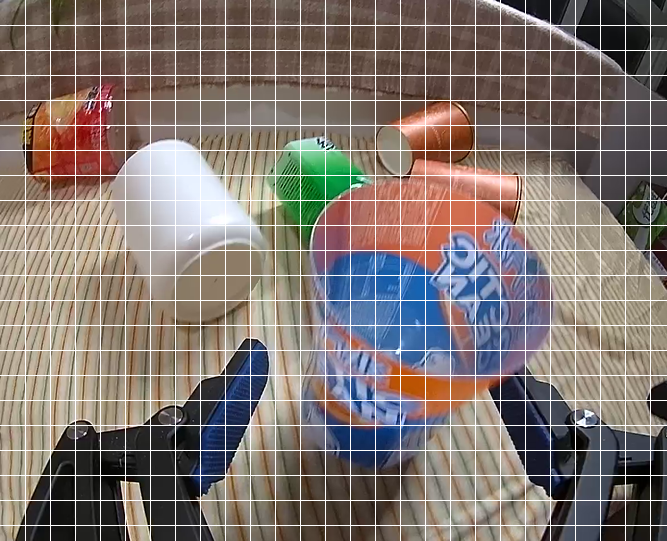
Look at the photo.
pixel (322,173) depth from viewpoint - 21.6 cm
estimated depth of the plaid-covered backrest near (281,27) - 25.7 cm
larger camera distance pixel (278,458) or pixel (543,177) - pixel (543,177)
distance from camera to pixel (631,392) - 19.2 cm
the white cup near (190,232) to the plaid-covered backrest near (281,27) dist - 22.3 cm
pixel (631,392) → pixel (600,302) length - 9.4 cm
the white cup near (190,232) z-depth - 15.6 cm
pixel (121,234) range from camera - 23.1 cm
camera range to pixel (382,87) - 32.3 cm
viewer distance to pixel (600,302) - 25.2 cm
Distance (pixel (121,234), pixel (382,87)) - 28.1 cm
